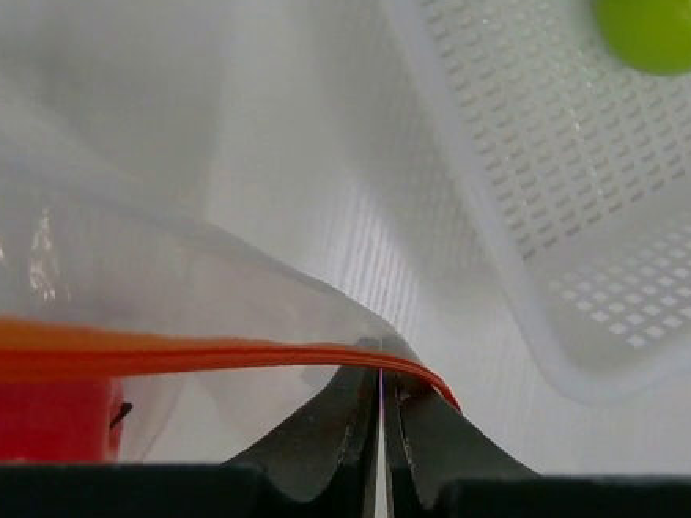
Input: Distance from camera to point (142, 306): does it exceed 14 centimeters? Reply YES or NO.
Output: YES
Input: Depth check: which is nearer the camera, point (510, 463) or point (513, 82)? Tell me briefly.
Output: Point (510, 463) sits closer.
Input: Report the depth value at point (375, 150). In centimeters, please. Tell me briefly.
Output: Estimated at 33.6 centimeters.
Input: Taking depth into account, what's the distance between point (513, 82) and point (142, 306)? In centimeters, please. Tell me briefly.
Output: Roughly 23.1 centimeters in a straight line.
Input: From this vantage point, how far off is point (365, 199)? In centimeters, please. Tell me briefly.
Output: The camera is 33.9 centimeters from point (365, 199).
